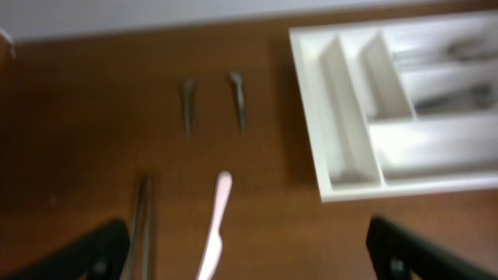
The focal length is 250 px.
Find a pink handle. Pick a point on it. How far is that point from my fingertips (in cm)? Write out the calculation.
Where the fingertips would meet: at (247, 230), depth ≈ 9.5 cm
Pink handle: at (223, 183), depth ≈ 41.9 cm
Forward = object depth - fingertip depth = 41.9 - 9.5 = 32.4 cm
Right of the fingertips ≈ -4.3 cm
Down from the fingertips ≈ 3.8 cm
Distance = √(forward² + right² + down²) = √(32.4² + (-4.3)² + 3.8²) = 32.9 cm
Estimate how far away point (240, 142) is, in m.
0.453
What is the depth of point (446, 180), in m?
0.364
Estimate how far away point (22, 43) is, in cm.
59.0
